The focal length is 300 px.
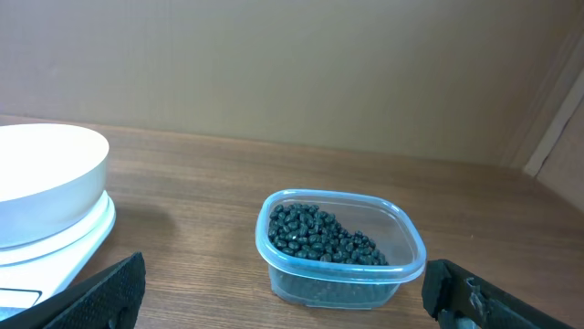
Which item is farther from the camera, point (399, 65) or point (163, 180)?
point (399, 65)

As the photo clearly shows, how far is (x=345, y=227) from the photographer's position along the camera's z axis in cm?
34.4

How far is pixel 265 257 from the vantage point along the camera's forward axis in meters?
0.257

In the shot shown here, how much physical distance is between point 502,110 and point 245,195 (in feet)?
1.815

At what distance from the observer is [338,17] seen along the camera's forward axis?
0.530 metres

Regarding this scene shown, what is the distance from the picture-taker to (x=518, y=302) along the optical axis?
0.218 ft

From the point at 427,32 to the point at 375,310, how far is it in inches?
19.25

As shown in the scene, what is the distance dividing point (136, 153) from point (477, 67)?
66.2cm

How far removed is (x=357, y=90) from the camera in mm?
591

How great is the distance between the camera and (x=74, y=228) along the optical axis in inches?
11.52

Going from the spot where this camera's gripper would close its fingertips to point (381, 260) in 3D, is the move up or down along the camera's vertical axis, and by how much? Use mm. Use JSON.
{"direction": "down", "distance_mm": 62}

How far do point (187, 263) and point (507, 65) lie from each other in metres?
0.659

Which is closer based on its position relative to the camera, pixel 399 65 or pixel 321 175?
pixel 321 175

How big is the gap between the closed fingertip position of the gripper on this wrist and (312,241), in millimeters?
198

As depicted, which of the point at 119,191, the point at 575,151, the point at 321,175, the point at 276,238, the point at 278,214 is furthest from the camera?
the point at 575,151

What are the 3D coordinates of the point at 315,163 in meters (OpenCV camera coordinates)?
(0.050, -0.001, 0.569)

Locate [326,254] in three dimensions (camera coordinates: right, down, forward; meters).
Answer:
(0.034, 0.084, 0.275)

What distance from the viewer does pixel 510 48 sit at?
55.3 centimetres

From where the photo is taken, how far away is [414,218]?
0.443 m

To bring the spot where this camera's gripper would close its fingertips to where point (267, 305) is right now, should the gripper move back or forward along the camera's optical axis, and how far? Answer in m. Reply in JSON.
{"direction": "forward", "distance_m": 0.193}

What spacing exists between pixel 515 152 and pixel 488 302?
0.742m

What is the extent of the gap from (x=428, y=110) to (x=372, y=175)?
7.62 inches

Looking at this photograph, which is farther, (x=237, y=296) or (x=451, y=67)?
(x=451, y=67)

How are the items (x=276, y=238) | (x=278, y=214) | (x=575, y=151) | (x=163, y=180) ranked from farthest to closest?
(x=575, y=151) → (x=163, y=180) → (x=278, y=214) → (x=276, y=238)

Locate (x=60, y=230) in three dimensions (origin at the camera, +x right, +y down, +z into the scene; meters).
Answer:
(-0.218, 0.064, 0.280)

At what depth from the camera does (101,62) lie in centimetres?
56.6

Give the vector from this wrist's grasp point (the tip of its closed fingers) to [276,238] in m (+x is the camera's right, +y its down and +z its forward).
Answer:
(-0.012, 0.037, 0.193)
